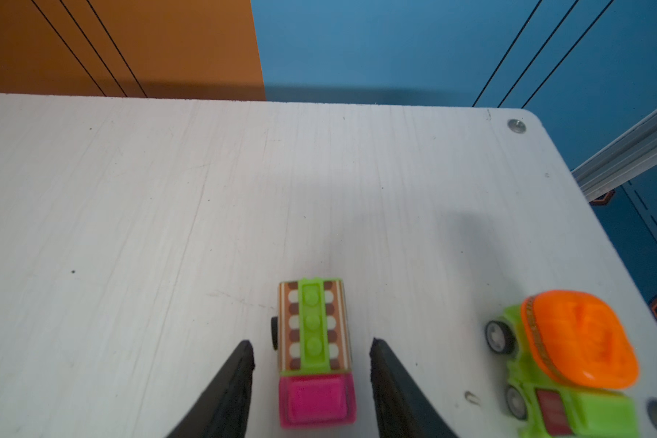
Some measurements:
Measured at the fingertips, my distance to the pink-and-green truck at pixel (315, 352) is 1.5 centimeters.
